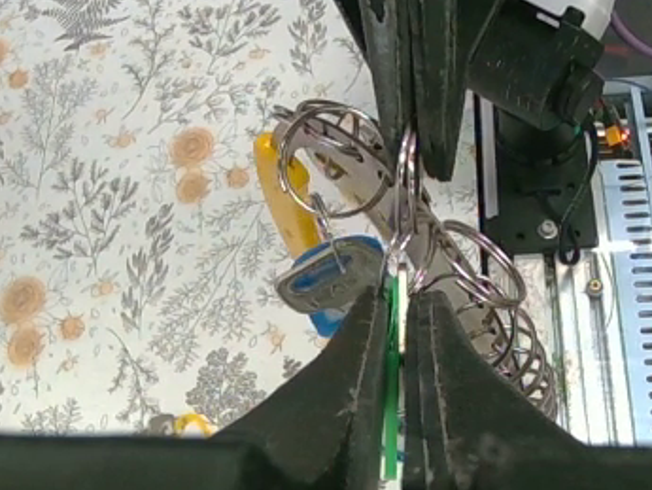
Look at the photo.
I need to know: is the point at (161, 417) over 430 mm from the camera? Yes.
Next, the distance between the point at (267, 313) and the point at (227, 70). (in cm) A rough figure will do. ~24 cm
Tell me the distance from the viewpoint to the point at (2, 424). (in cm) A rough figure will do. Estimated at 57 cm.
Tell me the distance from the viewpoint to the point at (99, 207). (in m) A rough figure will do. It's 0.64 m away.
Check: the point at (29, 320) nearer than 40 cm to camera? No.
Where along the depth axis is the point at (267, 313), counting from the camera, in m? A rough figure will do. Roughly 0.56 m from the viewpoint.
